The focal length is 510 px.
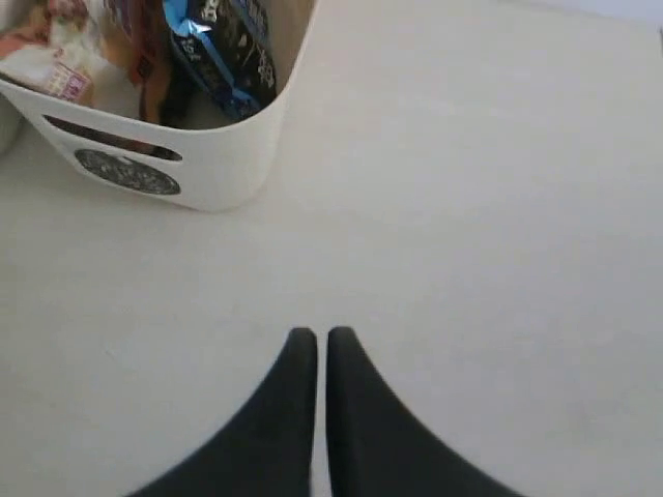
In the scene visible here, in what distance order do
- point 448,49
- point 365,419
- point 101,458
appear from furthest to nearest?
1. point 448,49
2. point 101,458
3. point 365,419

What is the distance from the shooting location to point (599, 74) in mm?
480

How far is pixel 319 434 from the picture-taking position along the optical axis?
0.106m

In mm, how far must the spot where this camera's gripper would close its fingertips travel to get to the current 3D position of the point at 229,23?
244

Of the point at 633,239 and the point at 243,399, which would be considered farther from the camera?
the point at 633,239

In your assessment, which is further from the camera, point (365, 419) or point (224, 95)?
point (224, 95)

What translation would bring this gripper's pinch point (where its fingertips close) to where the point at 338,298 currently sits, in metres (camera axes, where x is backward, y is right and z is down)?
(-0.263, 0.007, 0.021)

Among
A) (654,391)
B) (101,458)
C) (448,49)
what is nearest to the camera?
(101,458)

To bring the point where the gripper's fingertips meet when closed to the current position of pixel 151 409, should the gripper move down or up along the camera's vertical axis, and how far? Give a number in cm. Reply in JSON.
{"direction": "down", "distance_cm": 8.9}

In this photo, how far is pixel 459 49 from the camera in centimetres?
46.7

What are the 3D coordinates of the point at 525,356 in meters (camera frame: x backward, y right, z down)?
(-0.388, 0.148, 0.097)

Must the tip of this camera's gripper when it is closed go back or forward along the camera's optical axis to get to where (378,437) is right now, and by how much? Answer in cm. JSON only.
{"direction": "back", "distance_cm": 4.7}

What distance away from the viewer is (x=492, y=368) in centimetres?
38.2

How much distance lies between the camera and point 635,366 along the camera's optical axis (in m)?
0.397

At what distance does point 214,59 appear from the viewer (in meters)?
0.304

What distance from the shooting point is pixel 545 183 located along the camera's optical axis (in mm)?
437

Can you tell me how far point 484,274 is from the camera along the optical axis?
0.405 meters

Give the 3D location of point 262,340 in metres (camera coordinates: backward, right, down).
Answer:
(-0.367, -0.048, 0.080)

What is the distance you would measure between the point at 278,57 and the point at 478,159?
18.8 centimetres

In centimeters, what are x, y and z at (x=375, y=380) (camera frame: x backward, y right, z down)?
(-9.1, 0.8, 2.7)

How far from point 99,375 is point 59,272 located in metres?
0.078

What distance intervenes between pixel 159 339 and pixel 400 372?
0.173 metres

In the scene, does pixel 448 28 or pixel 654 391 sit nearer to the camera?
pixel 654 391

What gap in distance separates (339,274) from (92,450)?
20.1 centimetres

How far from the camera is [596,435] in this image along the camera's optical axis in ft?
1.234

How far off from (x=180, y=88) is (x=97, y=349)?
0.638 ft

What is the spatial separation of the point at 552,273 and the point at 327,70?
0.251m
